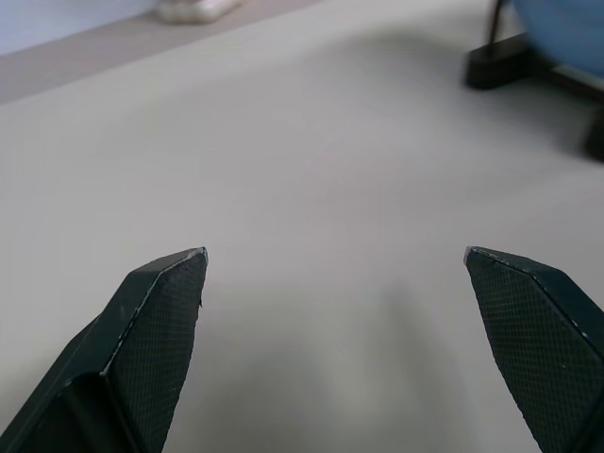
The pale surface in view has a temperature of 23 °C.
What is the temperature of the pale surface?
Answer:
23 °C
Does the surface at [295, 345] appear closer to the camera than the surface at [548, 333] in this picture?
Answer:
no
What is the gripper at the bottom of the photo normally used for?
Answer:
Grasping and holding objects
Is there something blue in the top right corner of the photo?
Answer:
Yes, there is a blue object in the top right corner.
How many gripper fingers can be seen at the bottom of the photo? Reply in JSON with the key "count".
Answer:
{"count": 2}
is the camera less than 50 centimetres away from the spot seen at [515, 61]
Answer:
yes
